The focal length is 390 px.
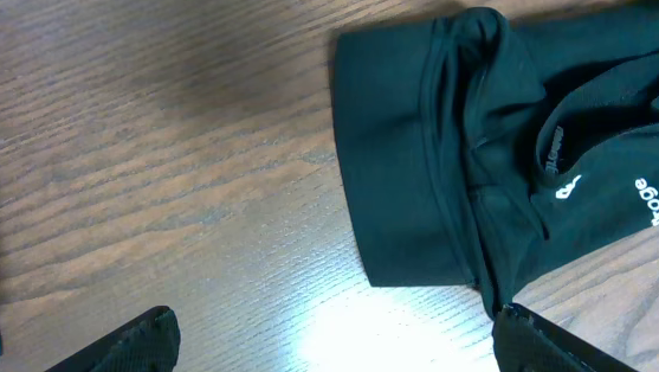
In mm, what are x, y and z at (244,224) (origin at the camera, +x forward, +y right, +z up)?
(256, -56, -26)

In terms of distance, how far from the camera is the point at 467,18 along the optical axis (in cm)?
25.1

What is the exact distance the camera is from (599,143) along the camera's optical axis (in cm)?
23.9

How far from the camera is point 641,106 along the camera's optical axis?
0.250m

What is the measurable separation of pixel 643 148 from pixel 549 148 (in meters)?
0.073

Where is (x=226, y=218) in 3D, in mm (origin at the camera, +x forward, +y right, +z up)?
(255, -68, -22)

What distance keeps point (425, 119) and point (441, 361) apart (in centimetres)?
16.9

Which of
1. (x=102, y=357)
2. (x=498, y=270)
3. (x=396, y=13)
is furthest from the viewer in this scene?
(x=396, y=13)

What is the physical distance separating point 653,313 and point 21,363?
43.8cm

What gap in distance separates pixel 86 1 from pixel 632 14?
37.1 centimetres

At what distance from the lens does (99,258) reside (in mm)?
248

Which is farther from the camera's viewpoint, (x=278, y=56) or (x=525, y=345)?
(x=278, y=56)

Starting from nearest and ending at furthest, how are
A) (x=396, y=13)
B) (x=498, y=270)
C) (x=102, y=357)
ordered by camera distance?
(x=102, y=357), (x=498, y=270), (x=396, y=13)

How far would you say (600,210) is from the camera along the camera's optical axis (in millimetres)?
266

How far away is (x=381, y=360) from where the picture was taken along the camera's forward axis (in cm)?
26.1

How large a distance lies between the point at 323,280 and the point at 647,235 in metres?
0.247

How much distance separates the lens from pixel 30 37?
0.814ft

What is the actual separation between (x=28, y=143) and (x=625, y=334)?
0.435 meters

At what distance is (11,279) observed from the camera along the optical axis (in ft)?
0.796

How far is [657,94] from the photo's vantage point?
0.818 ft

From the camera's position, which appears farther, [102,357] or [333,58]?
[333,58]

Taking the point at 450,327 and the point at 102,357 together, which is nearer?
the point at 102,357

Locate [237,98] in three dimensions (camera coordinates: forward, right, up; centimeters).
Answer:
(25.8, -6.1, 5.8)
